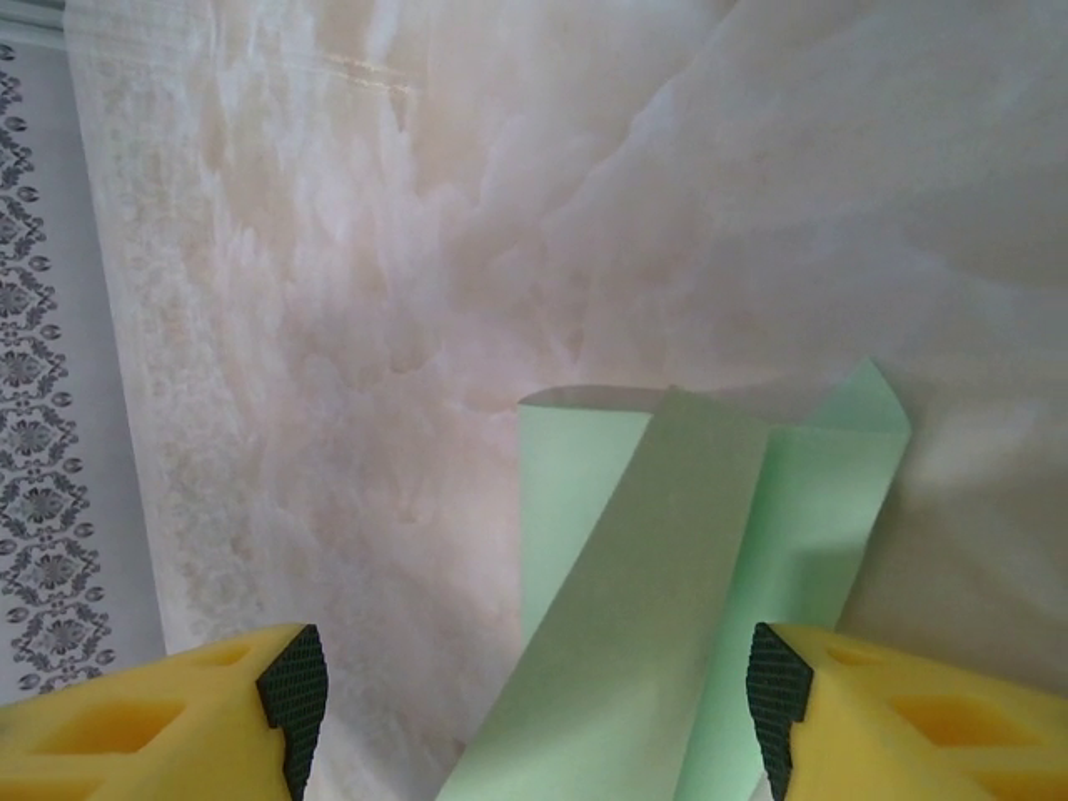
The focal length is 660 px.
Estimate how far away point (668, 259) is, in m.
0.110
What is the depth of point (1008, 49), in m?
0.071
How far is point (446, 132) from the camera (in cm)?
15.2
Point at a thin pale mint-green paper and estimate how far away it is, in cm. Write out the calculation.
Location: (658, 529)
Edge pixels: (560, 588), (704, 669)
Size in pixels = sqrt((704 - 560)^2 + (669 - 588)^2) = 165 px
True size: about 2.5 cm
Distance = focal length * true size / size in pixels = 660 * 2.5 / 165 = 10.0 cm
